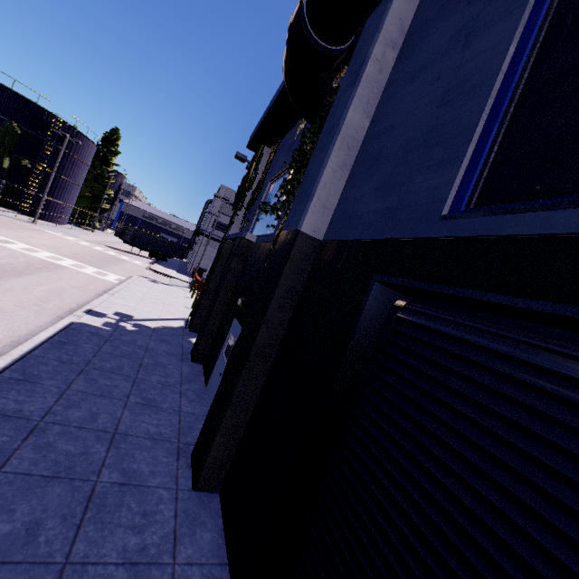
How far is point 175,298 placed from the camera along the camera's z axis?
21.1m

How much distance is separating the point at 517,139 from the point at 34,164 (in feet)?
151

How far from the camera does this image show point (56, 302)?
11891mm

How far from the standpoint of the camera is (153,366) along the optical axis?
9.11 metres

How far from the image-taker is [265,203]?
5.79 m

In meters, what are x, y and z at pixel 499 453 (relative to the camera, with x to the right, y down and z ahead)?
(1.43, 1.12, 1.97)

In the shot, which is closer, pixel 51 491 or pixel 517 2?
pixel 517 2

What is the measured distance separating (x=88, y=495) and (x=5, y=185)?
4228 centimetres

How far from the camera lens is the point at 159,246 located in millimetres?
44844

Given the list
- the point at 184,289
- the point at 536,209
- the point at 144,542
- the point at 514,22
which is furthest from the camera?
the point at 184,289

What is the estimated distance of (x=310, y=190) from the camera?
5.15 m

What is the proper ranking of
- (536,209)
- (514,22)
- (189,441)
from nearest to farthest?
(536,209) → (514,22) → (189,441)

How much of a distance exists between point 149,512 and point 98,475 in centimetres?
107

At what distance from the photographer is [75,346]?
8438mm

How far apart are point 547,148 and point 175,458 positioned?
702 centimetres

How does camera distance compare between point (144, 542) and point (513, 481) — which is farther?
point (144, 542)

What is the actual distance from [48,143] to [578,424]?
47082 millimetres

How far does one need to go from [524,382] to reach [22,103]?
4681 cm

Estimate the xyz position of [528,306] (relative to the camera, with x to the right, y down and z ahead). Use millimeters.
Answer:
(1507, 105, 1823)

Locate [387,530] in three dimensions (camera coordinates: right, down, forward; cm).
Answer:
(84, 206, 247)

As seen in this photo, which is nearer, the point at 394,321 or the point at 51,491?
the point at 394,321

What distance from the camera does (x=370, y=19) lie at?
5637mm

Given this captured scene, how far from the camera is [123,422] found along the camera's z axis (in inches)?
239
